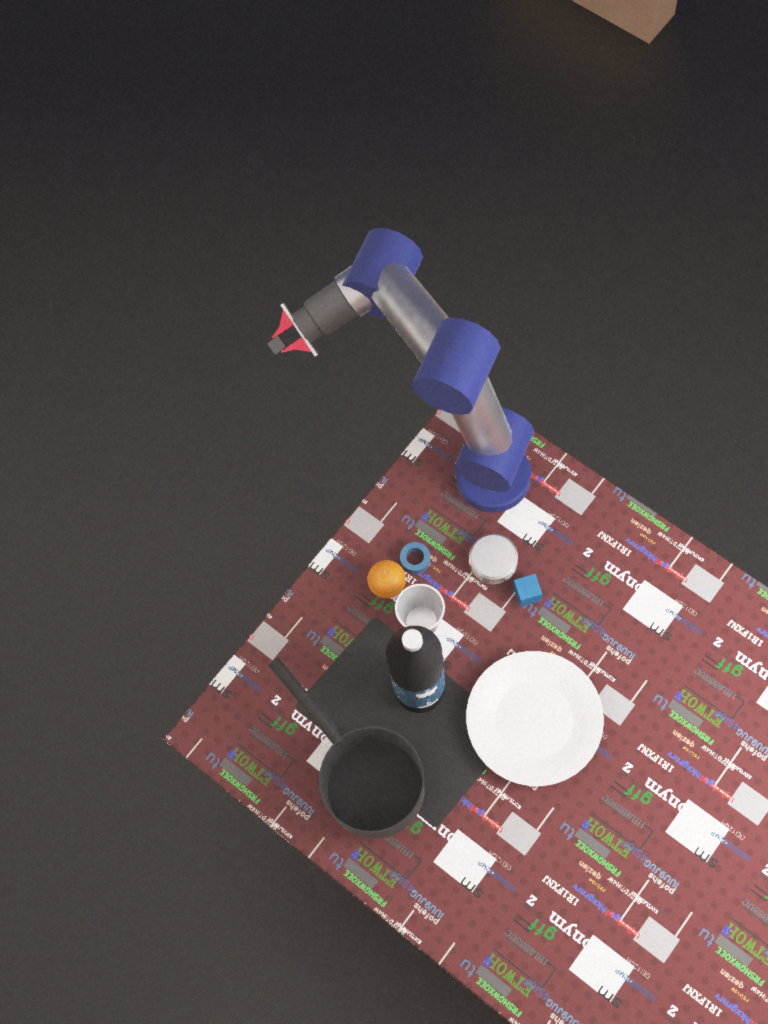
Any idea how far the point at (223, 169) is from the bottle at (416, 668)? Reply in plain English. They're about 2.03 m apart.
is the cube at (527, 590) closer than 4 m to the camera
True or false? True.
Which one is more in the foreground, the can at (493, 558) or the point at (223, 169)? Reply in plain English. Going with the can at (493, 558).
